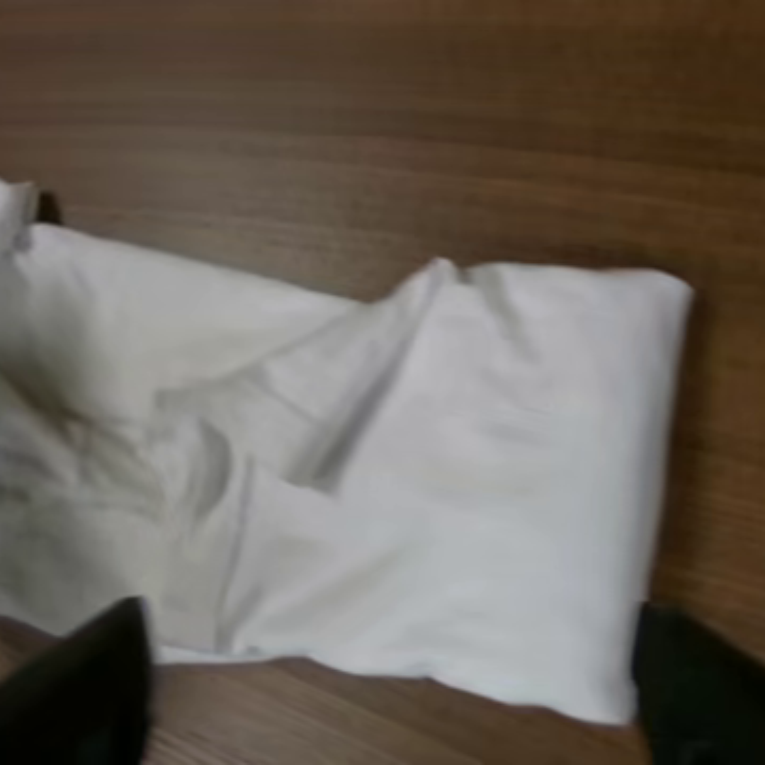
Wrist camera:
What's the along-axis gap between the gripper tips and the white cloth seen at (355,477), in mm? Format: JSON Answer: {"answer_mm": 173}
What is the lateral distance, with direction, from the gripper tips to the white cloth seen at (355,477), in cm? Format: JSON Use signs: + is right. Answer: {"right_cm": -2.3}
